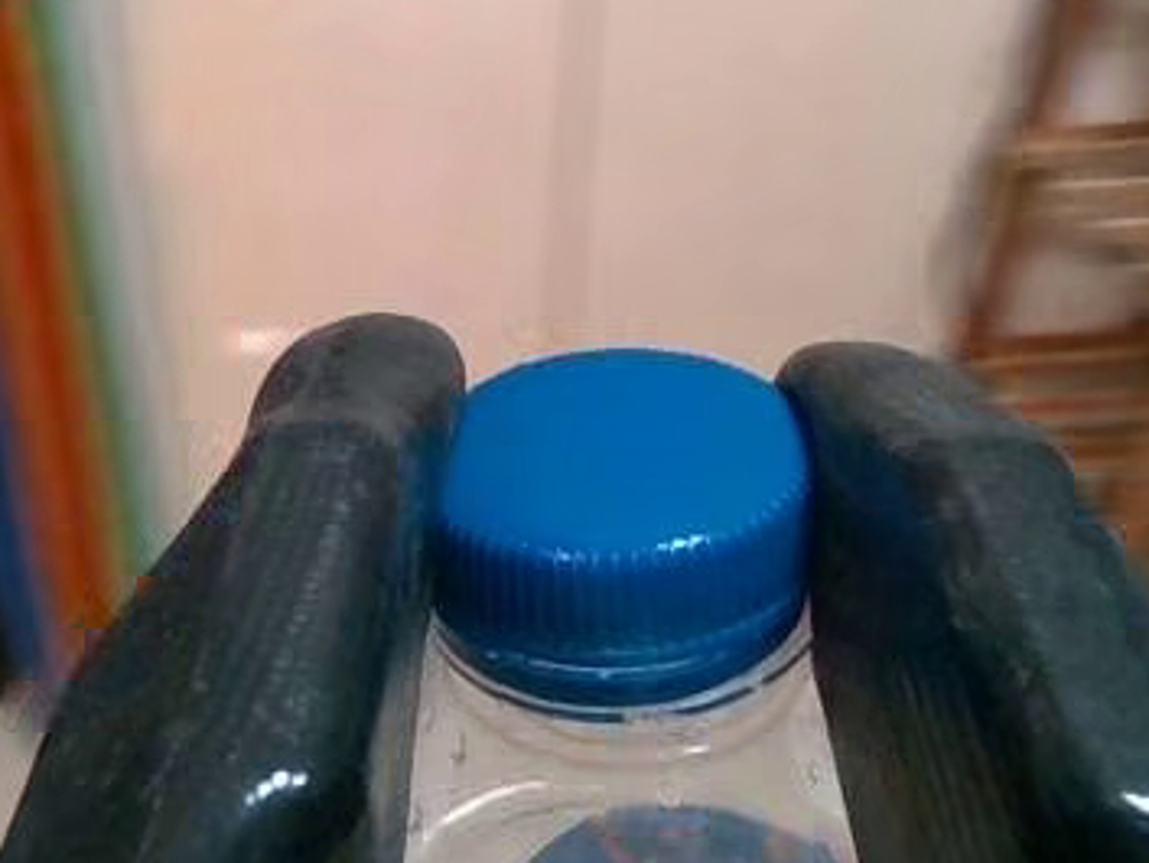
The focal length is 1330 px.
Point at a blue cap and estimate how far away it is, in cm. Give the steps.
Position in the image: (620, 542)
Edges: (445, 522), (802, 533)
Apparent size = √((802 − 445)² + (533 − 522)²) = 357 px
Actual size ≈ 2.3 cm
Distance = focal length × actual size ÷ apparent size = 1330 × 2.3 ÷ 357 = 8.6 cm
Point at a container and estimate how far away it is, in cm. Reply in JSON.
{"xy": [665, 639], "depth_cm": 8.2}
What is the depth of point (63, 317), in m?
0.796
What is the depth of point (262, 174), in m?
0.811
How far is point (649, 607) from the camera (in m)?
0.081
